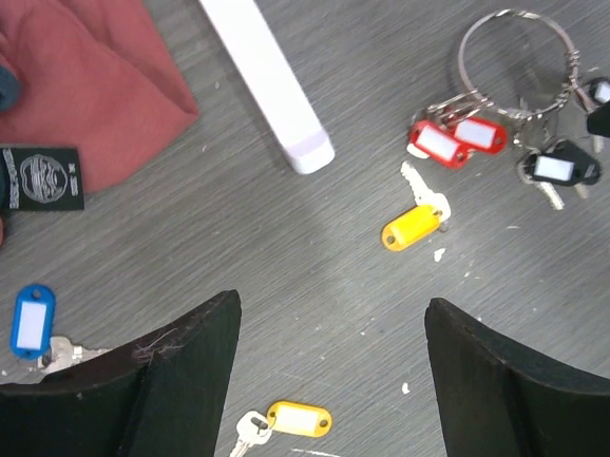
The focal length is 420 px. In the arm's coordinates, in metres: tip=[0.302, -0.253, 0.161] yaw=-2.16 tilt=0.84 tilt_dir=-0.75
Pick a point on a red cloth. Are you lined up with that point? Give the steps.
Red cloth: at (95, 84)
Going straight down, the gripper lands at: (297, 266)
Offset right in the picture ≈ -0.121 m
Offset up in the picture ≈ 0.108 m
Picture right, in the arm's axes = (cos(yaw), sin(yaw)) = (cos(-2.16), sin(-2.16)) = (-0.556, -0.831)
Picture up, in the arm's axes = (-sin(yaw), cos(yaw)) = (0.831, -0.556)
Move = offset right × picture right + offset up × picture up = -0.121 × (-0.556, -0.831) + 0.108 × (0.831, -0.556) = (0.157, 0.041) m
Target = tip + move = (0.302, -0.253) + (0.157, 0.041) = (0.459, -0.212) m
Distance to move = √(0.157² + 0.041²) = 0.162 m
Lined up (within 0.02 m)? 0.162 ≥ 0.02, so no
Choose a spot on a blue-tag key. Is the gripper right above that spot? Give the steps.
Blue-tag key: at (32, 321)
Going straight down, the gripper lands at: (297, 266)
Offset right in the picture ≈ -0.171 m
Offset up in the picture ≈ -0.034 m
Picture right, in the arm's axes = (cos(yaw), sin(yaw)) = (cos(-2.16), sin(-2.16)) = (-0.556, -0.831)
Picture up, in the arm's axes = (-sin(yaw), cos(yaw)) = (0.831, -0.556)
Move = offset right × picture right + offset up × picture up = -0.171 × (-0.556, -0.831) + (-0.034) × (0.831, -0.556) = (0.067, 0.161) m
Target = tip + move = (0.302, -0.253) + (0.067, 0.161) = (0.369, -0.092) m
Distance to move = √(0.067² + 0.161²) = 0.174 m
Lined up (within 0.02 m)? 0.174 ≥ 0.02, so no
